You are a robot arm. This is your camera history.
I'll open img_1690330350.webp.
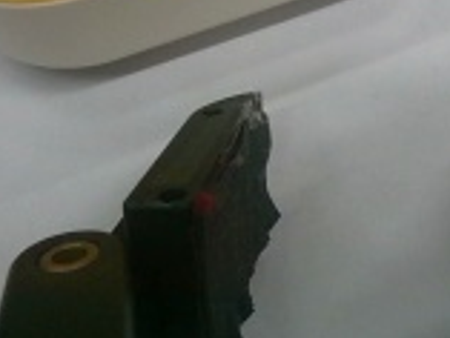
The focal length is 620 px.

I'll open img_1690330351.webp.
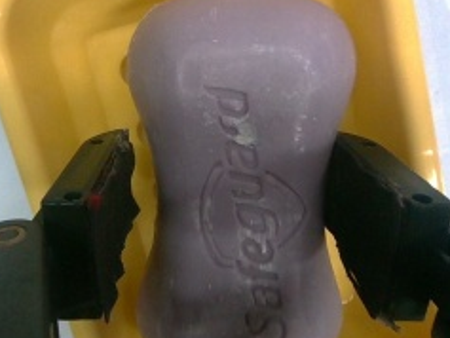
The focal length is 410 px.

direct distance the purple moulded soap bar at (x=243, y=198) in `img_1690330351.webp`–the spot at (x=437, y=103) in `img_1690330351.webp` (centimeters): 8
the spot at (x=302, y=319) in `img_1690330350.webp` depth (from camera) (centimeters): 11
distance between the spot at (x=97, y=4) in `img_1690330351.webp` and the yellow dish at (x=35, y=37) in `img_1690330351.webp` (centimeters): 2
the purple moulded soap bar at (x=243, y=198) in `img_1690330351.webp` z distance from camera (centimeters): 8
